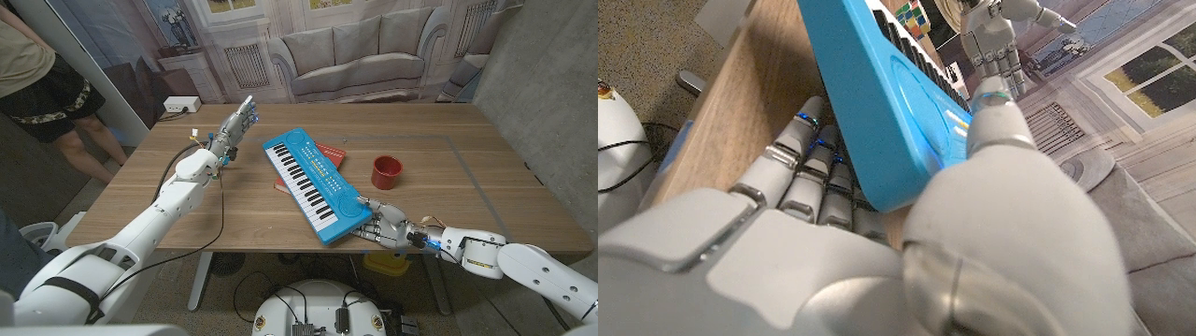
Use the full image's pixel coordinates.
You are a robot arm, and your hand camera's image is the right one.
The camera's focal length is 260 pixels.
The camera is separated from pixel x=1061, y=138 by 0.749 m.
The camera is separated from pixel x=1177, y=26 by 0.710 m.
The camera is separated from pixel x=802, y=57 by 0.209 m.
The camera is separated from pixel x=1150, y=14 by 0.766 m.
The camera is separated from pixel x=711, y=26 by 0.997 m.
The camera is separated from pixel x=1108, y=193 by 0.636 m.
